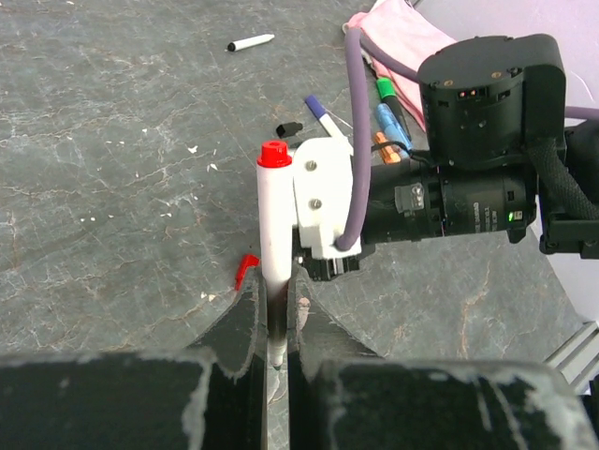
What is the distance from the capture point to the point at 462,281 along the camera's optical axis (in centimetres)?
54.1

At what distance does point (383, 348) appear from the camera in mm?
415

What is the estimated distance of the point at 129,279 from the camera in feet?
0.986

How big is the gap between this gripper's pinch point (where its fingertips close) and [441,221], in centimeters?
15.5

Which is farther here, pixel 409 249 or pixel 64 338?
pixel 409 249

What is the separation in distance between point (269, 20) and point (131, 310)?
16.64 inches

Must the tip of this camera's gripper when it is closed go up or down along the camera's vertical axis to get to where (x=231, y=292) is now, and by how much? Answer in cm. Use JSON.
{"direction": "down", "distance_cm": 3.8}

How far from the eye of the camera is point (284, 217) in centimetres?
11.6

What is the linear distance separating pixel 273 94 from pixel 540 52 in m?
0.324

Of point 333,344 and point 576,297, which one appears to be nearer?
point 333,344

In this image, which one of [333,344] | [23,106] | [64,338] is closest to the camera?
[333,344]

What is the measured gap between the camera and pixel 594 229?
22.3cm

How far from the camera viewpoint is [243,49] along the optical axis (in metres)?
0.483

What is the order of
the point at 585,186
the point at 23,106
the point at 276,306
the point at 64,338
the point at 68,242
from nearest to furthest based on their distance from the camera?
1. the point at 276,306
2. the point at 585,186
3. the point at 64,338
4. the point at 68,242
5. the point at 23,106

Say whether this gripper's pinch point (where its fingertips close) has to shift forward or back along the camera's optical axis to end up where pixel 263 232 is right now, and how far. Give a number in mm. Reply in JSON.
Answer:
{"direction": "back", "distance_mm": 30}

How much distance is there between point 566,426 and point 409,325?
0.441 meters

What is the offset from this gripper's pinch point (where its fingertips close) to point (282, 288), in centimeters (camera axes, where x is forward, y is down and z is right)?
(-2.8, 0.0, 0.2)

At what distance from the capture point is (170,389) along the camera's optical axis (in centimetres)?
3.2

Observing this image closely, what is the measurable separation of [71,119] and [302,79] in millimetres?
296

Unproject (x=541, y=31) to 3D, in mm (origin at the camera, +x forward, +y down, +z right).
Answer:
(715, -337, 421)

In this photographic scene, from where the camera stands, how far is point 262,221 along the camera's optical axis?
117 millimetres

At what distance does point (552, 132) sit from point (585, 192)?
43 mm

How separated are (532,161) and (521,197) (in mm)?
25

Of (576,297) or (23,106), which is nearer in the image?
(23,106)

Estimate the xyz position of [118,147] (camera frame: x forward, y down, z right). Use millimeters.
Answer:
(339, -66, -155)

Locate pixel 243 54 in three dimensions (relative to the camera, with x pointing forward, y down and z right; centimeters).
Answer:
(47.9, -20.2, -6.7)

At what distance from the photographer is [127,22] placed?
0.399 metres
